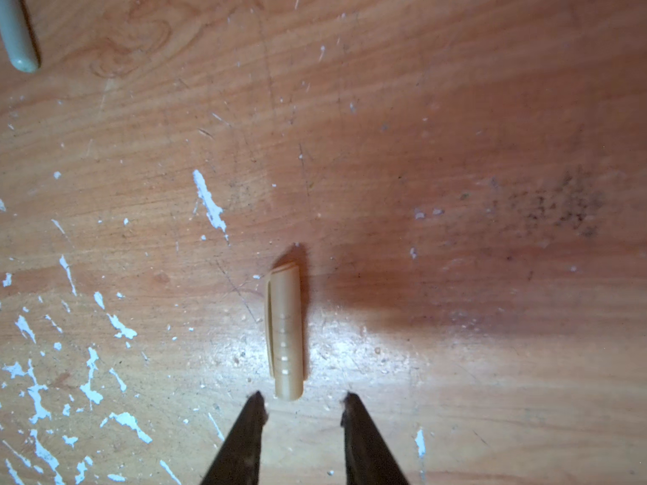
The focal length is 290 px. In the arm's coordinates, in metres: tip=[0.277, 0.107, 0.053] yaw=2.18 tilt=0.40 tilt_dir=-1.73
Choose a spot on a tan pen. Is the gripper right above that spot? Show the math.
Tan pen: at (283, 300)
Where the gripper would land: (324, 347)
Gap right in the image ≈ -0.017 m
Gap up in the image ≈ 0.023 m
Image right, in the arm's axes = (cos(yaw), sin(yaw)) = (cos(2.18), sin(2.18)) = (-0.572, 0.820)
Image up, in the arm's axes = (-sin(yaw), cos(yaw)) = (-0.820, -0.572)
Move = gap right · image right + gap up · image up = -0.017 · (-0.572, 0.820) + 0.023 · (-0.820, -0.572) = (-0.009, -0.027) m
New position = tip + move = (0.277, 0.107) + (-0.009, -0.027) = (0.268, 0.080) m
Distance to move = √((-0.009)² + (-0.027)²) = 0.028 m
Lined up (within 0.02 m)? 0.028 ≥ 0.02, so no
